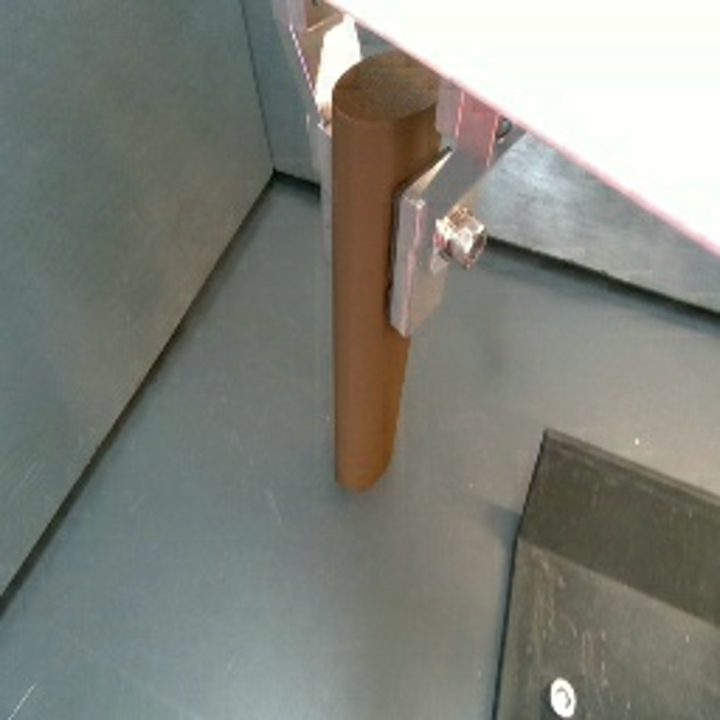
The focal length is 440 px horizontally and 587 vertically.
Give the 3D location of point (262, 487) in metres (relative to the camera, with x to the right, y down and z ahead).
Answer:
(-0.045, 0.047, 0.223)

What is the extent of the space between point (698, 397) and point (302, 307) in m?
0.233

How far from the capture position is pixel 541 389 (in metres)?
0.249

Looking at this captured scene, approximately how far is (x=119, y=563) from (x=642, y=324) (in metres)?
0.310

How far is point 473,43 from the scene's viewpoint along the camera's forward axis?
7.2cm

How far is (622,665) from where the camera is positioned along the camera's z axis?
178 mm

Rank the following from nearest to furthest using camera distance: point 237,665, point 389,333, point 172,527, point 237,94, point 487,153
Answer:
point 487,153
point 389,333
point 237,665
point 172,527
point 237,94

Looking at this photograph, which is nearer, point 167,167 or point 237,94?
point 167,167

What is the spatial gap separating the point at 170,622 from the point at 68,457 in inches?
3.19

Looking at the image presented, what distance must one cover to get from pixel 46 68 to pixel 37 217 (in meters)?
0.061

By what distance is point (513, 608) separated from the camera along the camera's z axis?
0.190m

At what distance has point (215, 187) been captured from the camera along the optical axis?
0.956 feet

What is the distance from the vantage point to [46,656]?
0.187 meters

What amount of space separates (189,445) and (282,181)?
17.7 cm

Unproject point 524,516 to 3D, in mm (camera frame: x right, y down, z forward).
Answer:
(79, 53, 201)

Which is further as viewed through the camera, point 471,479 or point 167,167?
point 167,167

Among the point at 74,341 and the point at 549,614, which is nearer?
the point at 549,614

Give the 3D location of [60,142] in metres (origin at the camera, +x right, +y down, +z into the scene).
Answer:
(-0.151, -0.086, 0.226)

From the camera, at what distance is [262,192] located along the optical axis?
33.2cm

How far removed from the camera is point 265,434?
0.237m

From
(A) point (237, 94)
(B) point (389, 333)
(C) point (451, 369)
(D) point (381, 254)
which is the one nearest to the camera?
(D) point (381, 254)

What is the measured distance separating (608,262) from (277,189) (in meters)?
0.232

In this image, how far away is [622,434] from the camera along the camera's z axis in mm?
236
